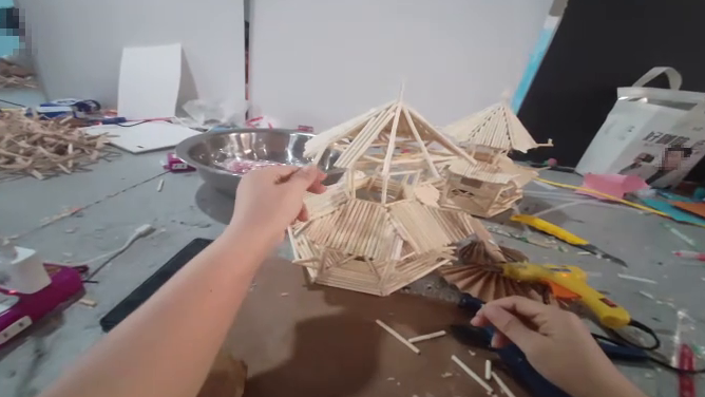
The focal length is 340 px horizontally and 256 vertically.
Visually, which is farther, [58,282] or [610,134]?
[610,134]

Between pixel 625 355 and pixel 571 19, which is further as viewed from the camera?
pixel 571 19

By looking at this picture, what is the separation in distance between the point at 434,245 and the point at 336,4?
925 millimetres

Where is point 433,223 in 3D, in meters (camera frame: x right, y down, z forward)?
(0.092, 0.037, 0.391)

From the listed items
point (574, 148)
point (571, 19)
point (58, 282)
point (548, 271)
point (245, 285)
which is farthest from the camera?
point (574, 148)

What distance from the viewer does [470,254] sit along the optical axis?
49.1 cm

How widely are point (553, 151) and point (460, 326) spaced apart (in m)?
0.89

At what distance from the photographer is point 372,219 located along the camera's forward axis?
36.9cm

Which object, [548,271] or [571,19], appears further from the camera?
[571,19]

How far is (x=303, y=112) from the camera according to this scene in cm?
107.8

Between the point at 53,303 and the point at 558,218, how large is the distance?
785 millimetres

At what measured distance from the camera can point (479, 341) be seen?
0.36 meters

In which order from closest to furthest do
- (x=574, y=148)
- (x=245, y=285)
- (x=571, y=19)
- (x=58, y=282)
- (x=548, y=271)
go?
(x=245, y=285), (x=58, y=282), (x=548, y=271), (x=571, y=19), (x=574, y=148)

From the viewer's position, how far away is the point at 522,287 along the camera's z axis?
0.44 metres

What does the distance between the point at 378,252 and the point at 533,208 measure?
0.49 meters

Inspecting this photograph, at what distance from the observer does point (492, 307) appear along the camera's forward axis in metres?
0.30

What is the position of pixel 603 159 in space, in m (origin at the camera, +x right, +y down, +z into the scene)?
(0.654, -0.136, 0.882)

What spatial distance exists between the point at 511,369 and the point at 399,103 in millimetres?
355

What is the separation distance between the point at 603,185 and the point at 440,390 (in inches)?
28.10

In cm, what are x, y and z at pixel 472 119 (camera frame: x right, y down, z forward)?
(22.0, -19.5, 61.2)

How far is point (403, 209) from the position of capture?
1.258 ft

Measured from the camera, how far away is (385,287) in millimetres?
407

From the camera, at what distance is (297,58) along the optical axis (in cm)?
96.0
